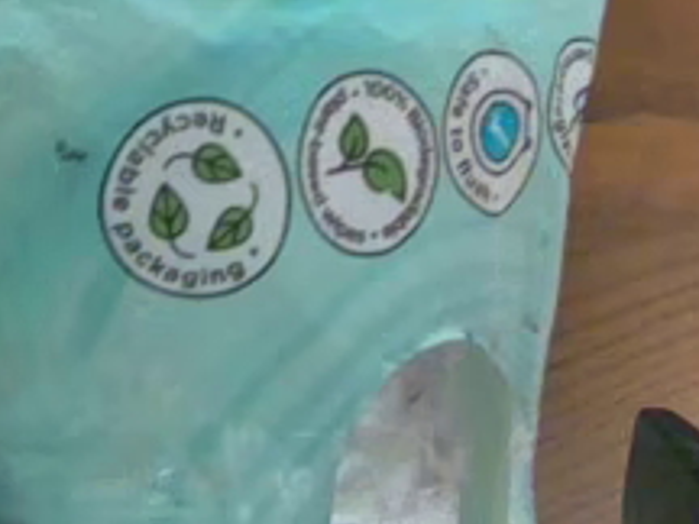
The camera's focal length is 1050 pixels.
depth of pixel (241, 354): 8.2 cm.
pixel (98, 344) distance from viewpoint: 7.9 cm.
camera-to-pixel (402, 192) distance: 8.7 cm.
pixel (318, 257) ↔ pixel (98, 344) distance: 1.8 cm.
estimated 3D distance, pixel (402, 192) to pixel (192, 195): 1.9 cm.
